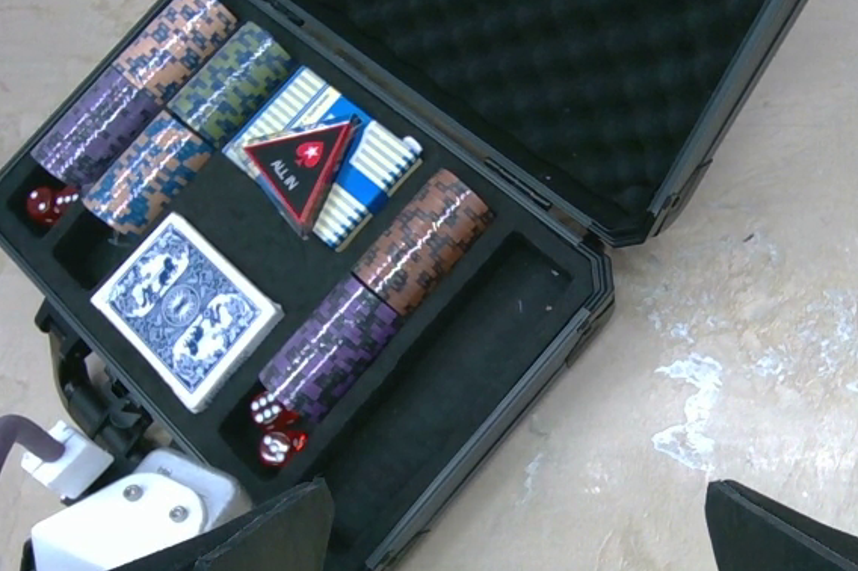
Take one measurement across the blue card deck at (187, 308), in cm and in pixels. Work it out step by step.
Physical size ≈ 6.5 cm
Edges: (144, 355), (229, 264)
Size in pixels = √((229 - 144)² + (355 - 264)²) = 125 px
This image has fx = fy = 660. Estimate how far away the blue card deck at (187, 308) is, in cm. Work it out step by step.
Distance from the camera = focal length × physical size / size in pixels = 660 × 6.5 / 125 = 34.3 cm
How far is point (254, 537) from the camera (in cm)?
10.4
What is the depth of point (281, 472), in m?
0.320
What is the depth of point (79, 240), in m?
0.380
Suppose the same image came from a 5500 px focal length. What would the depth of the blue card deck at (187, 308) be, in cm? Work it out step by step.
Distance from the camera = focal length × physical size / size in pixels = 5500 × 6.5 / 125 = 286.0 cm
